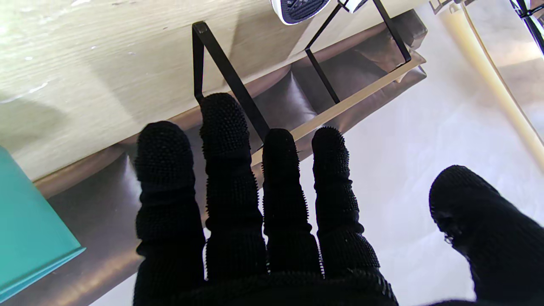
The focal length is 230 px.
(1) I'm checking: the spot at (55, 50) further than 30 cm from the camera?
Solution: no
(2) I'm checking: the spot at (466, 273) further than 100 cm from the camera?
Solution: no
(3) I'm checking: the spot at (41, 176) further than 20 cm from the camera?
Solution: yes
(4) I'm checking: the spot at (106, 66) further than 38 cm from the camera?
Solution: no
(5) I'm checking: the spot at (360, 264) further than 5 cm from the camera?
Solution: yes
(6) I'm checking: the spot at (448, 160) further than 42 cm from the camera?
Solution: yes
